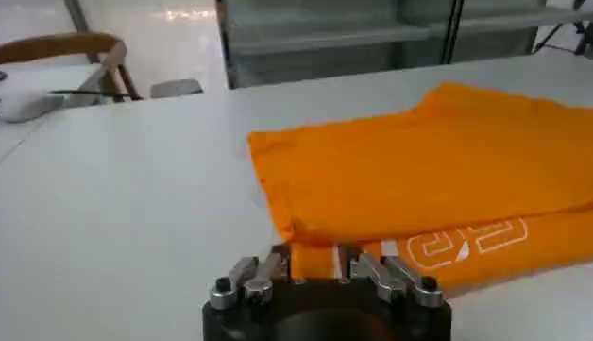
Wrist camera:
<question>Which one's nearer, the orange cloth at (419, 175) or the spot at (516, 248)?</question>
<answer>The spot at (516, 248).</answer>
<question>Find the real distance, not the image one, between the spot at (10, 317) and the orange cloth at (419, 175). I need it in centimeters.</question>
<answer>39.8 centimeters.</answer>
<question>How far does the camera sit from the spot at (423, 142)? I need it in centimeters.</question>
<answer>42.3 centimeters.</answer>
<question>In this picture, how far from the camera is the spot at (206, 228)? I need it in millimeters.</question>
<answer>317 millimeters.</answer>
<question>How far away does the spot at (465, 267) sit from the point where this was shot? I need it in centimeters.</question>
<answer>24.6 centimeters.</answer>
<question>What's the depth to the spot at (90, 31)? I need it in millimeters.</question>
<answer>1622 millimeters.</answer>
